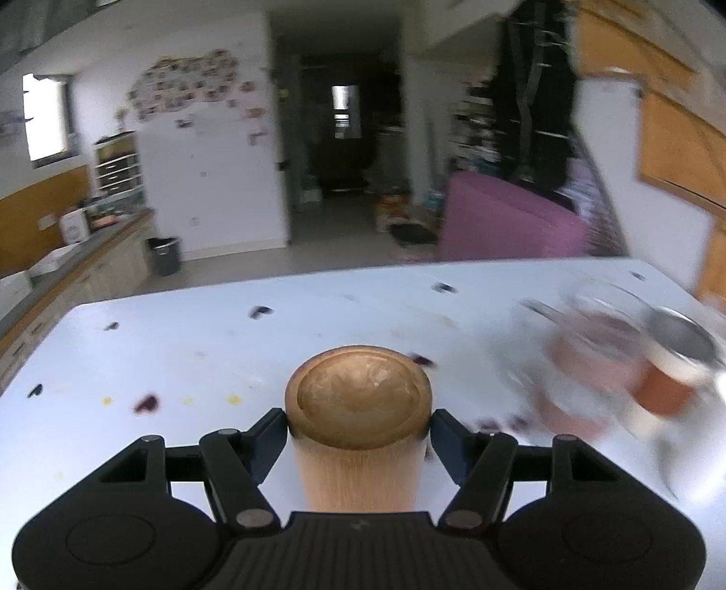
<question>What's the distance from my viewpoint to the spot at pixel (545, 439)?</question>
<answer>approximately 0.24 metres</answer>
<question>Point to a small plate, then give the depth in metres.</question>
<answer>not in view</answer>
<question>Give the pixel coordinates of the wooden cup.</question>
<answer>(358, 428)</answer>
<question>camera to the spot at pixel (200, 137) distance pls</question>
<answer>approximately 2.30 metres</answer>
